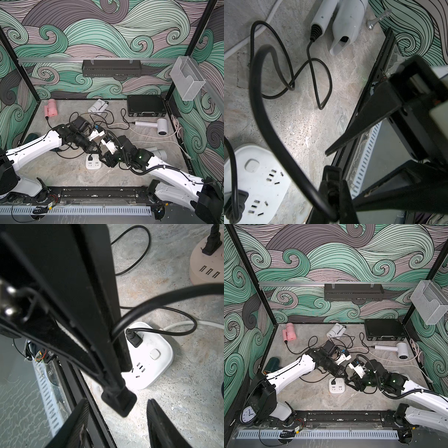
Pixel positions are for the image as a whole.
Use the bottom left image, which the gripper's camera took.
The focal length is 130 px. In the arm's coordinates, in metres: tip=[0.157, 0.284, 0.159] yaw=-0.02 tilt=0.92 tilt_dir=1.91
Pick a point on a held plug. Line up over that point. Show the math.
Held plug: pixel (124, 405)
Spot straight below the gripper: (115, 406)
Error right in the image ≈ 0.008 m
Error up in the image ≈ 0.001 m
Image right, in the arm's axes = (cos(yaw), sin(yaw)) = (cos(-0.02), sin(-0.02)) = (1.000, -0.020)
Image up, in the arm's axes = (-sin(yaw), cos(yaw)) = (0.020, 1.000)
Move = error right × image right + error up × image up = 0.008 × (1.000, -0.020) + 0.001 × (0.020, 1.000) = (0.008, 0.001) m
Target = tip + move = (0.157, 0.284) + (0.008, 0.001) = (0.165, 0.285) m
Distance to move = √(0.008² + 0.001²) = 0.008 m
Lined up before the move (within 0.02 m)? 0.008 < 0.02, so yes
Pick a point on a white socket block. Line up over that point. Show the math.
White socket block: pixel (156, 363)
Spot straight below the gripper: (115, 406)
Error right in the image ≈ 0.017 m
Error up in the image ≈ 0.048 m
Image right, in the arm's axes = (cos(yaw), sin(yaw)) = (cos(-0.02), sin(-0.02)) = (1.000, -0.020)
Image up, in the arm's axes = (-sin(yaw), cos(yaw)) = (0.020, 1.000)
Move = error right × image right + error up × image up = 0.017 × (1.000, -0.020) + 0.048 × (0.020, 1.000) = (0.018, 0.048) m
Target = tip + move = (0.157, 0.284) + (0.018, 0.048) = (0.175, 0.332) m
Distance to move = √(0.018² + 0.048²) = 0.051 m
Lined up before the move (within 0.02 m)? 0.051 ≥ 0.02, so no
